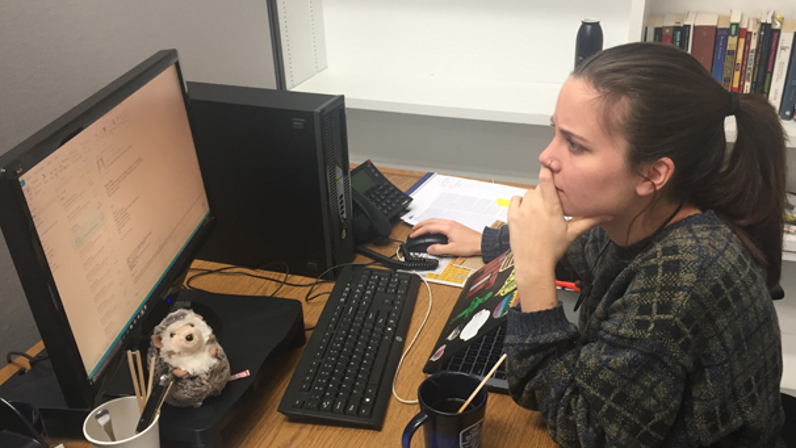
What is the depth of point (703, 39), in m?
1.778
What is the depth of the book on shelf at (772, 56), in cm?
175.1
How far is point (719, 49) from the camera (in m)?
1.782
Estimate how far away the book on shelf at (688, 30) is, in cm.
178.4
